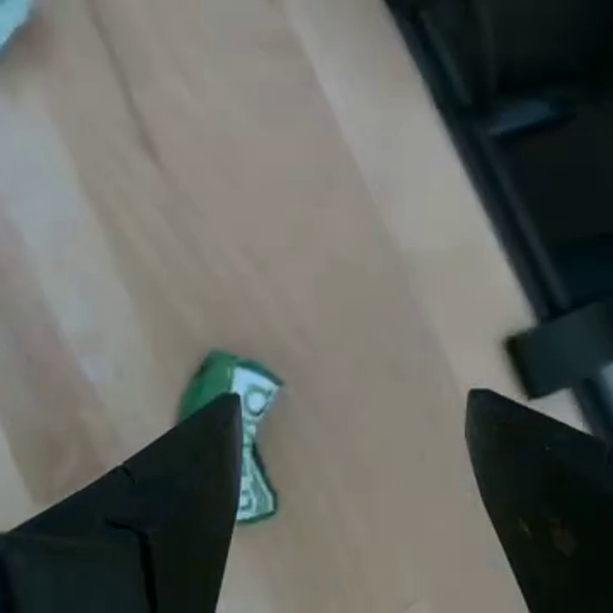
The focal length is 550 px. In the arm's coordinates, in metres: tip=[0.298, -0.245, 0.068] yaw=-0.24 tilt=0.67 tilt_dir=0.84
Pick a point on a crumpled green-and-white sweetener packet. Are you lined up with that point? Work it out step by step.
Crumpled green-and-white sweetener packet: pixel (254, 397)
Where the gripper would land if lowered straight down: (261, 420)
Offset right in the picture ~ -0.005 m
Offset up in the picture ~ 0.006 m
Picture right, in the arm's axes = (cos(yaw), sin(yaw)) = (cos(-0.24), sin(-0.24)) = (0.971, -0.238)
Picture up, in the arm's axes = (-sin(yaw), cos(yaw)) = (0.238, 0.971)
Move = offset right * picture right + offset up * picture up = -0.005 * (0.971, -0.238) + 0.006 * (0.238, 0.971) = (-0.003, 0.007) m
New position = tip + move = (0.298, -0.245) + (-0.003, 0.007) = (0.295, -0.238) m
Distance to move = sqrt((-0.003)**2 + 0.007**2) = 0.008 m
Lined up (within 0.02 m)? 0.008 < 0.02, so yes
